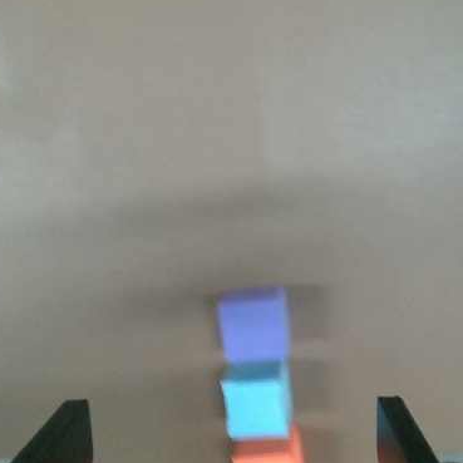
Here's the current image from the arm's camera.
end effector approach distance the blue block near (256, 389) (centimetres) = 30.7
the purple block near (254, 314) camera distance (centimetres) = 47.8
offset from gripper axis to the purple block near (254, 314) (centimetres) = 0.1 to the right / 6.0 down
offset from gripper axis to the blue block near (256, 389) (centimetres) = 0.4 to the right / 13.7 down
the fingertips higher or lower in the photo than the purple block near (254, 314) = lower
